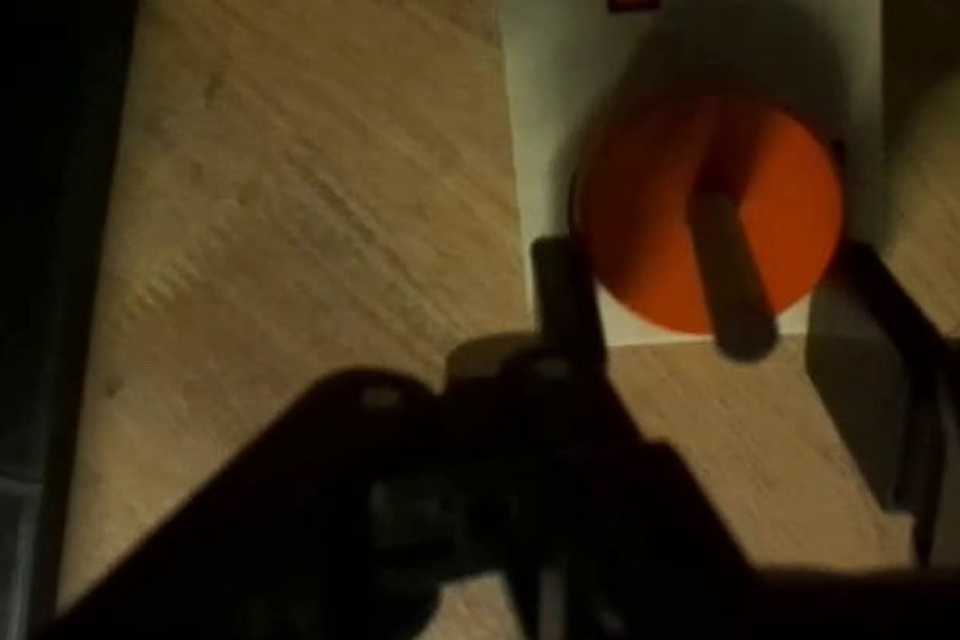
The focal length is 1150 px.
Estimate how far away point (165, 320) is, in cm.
19.6
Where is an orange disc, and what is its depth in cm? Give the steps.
Position in the image: (714, 145)
Endpoints: (587, 246), (838, 172)
Size in pixels = √((838 − 587)² + (246 − 172)²) = 262 px
True size ≈ 3.5 cm
Distance = focal length × true size ÷ size in pixels = 1150 × 3.5 ÷ 262 = 15.4 cm
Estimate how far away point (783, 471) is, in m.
0.196
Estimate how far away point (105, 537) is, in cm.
21.0
